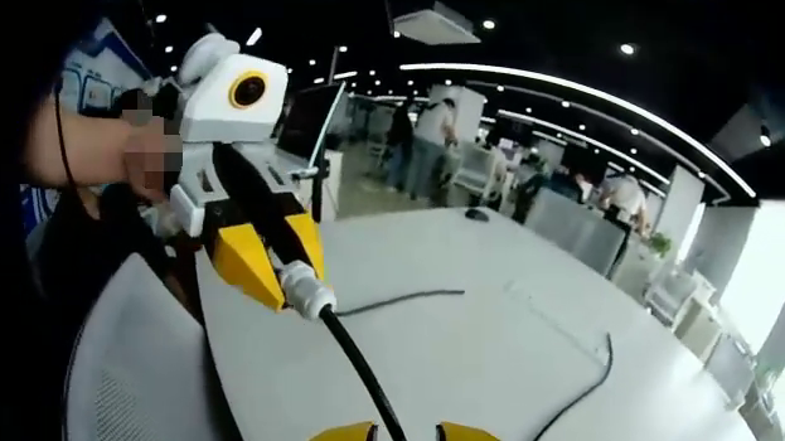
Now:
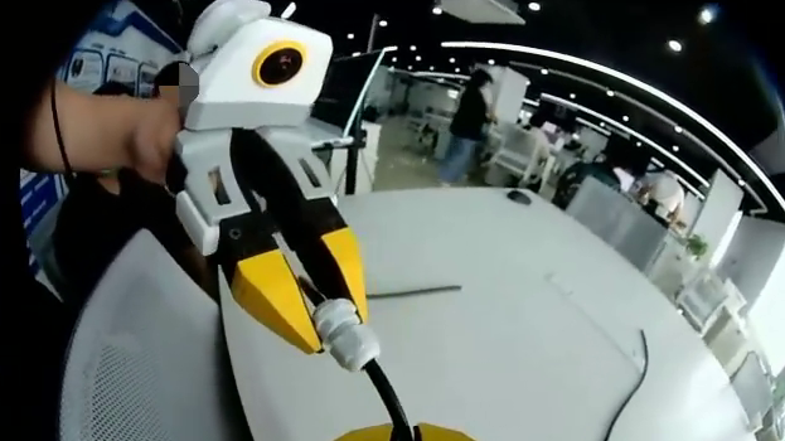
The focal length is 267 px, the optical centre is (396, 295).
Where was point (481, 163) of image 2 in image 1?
[442, 185]
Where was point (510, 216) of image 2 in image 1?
[469, 232]
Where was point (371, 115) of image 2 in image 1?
[332, 143]
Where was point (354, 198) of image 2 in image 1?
[320, 225]
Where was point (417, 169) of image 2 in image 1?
[379, 195]
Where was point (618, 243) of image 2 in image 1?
[578, 251]
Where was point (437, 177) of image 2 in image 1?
[398, 201]
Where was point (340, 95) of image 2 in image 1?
[305, 126]
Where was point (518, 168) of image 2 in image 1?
[477, 186]
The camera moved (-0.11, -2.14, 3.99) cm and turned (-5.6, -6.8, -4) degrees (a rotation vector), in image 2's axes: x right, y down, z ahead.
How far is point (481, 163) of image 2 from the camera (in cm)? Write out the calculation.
In image 1: (442, 185)
Lens distortion: too large to triangulate
Depth ~ 312.0 cm
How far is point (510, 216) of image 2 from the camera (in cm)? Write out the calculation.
In image 1: (469, 232)
Lens distortion: too large to triangulate
Depth ~ 73.2 cm
